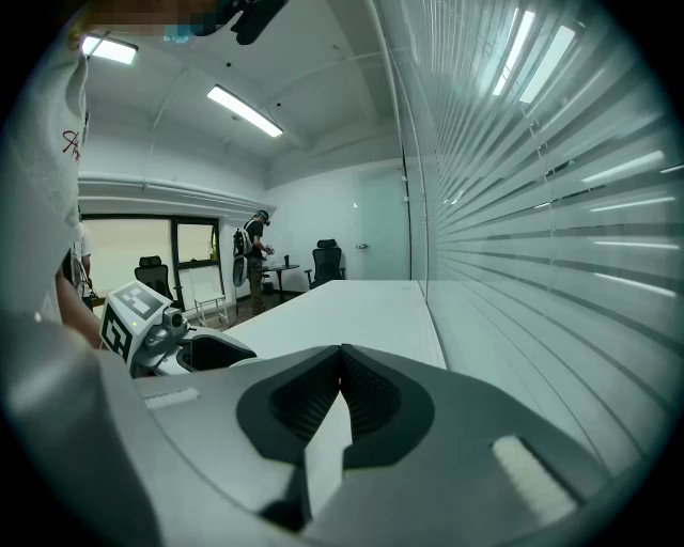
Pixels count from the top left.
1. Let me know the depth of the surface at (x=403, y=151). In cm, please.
191.3 cm
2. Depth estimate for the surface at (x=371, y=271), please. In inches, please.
109.7 in
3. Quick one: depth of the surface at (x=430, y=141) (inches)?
16.0 in
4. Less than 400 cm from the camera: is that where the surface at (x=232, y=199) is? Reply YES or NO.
YES
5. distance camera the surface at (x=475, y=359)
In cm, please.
18.3 cm
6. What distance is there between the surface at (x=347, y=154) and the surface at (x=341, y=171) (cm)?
36.7 cm
